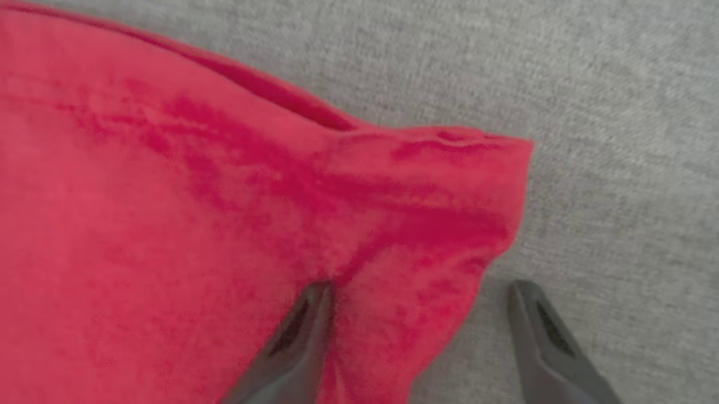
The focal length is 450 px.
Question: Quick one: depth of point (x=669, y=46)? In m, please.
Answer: 0.094 m

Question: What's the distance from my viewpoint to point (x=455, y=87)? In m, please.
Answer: 0.099 m

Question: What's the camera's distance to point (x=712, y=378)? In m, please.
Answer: 0.088 m

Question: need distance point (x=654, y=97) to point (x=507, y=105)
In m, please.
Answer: 0.032 m

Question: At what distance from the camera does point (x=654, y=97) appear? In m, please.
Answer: 0.093 m

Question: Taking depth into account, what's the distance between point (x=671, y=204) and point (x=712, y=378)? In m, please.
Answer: 0.039 m

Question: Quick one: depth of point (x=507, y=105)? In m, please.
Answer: 0.097 m

